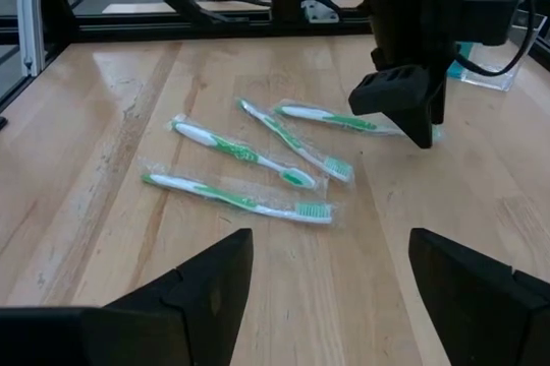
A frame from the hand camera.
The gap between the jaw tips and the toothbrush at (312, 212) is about 167 millimeters.
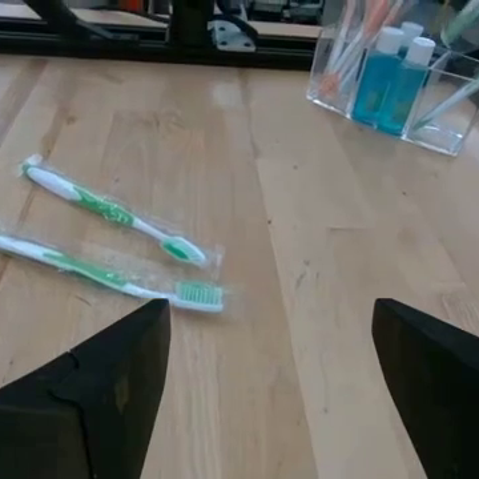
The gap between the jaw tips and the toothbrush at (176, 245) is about 196 millimeters.
